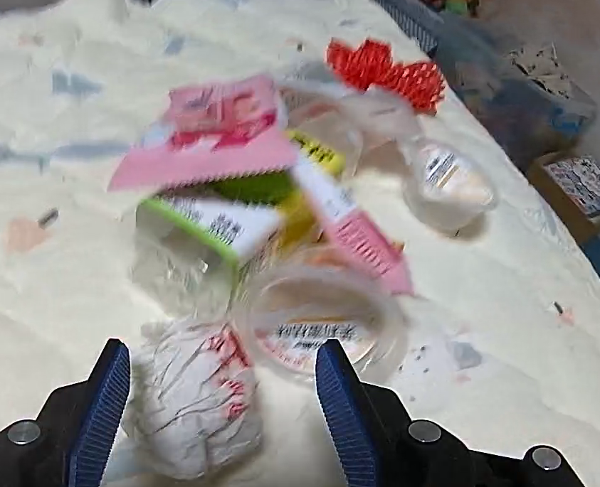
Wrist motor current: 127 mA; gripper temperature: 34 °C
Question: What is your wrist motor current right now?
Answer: 127 mA

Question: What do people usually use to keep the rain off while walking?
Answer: An umbrella or a raincoat

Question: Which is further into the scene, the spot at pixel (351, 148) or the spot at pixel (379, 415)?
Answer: spot at pixel (351, 148)

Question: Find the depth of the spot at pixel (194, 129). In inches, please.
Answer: 7.1

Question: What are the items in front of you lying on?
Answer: They are on a pale, quilted-looking fabric with a scattered print.

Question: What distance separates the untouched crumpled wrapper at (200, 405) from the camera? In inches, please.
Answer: 4.9

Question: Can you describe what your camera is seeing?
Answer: My black and blue gripper fingers are near a pile of empty wrappers, clear plastic containers and a crumpled white ball with red printing.

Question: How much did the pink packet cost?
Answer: I can't tell from the photo.

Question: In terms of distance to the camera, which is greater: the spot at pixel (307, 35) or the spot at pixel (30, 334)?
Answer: spot at pixel (307, 35)

